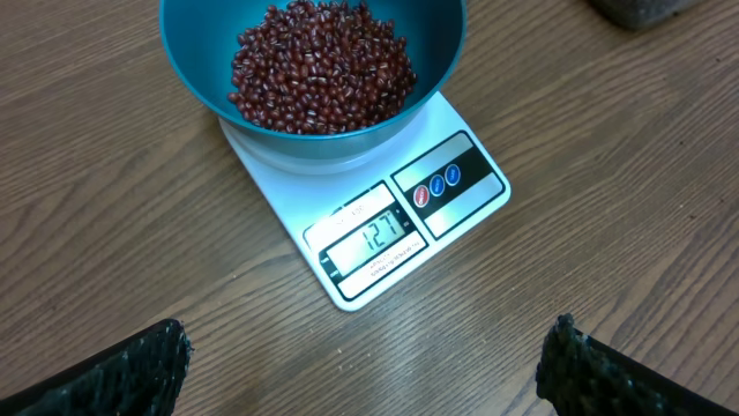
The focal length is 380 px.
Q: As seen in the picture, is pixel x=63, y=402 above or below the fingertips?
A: below
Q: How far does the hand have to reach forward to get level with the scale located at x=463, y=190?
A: approx. 6.9 in
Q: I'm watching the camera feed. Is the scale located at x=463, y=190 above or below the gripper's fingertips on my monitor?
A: above
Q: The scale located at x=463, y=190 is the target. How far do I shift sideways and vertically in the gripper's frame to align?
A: right 2.6 in / down 1.3 in
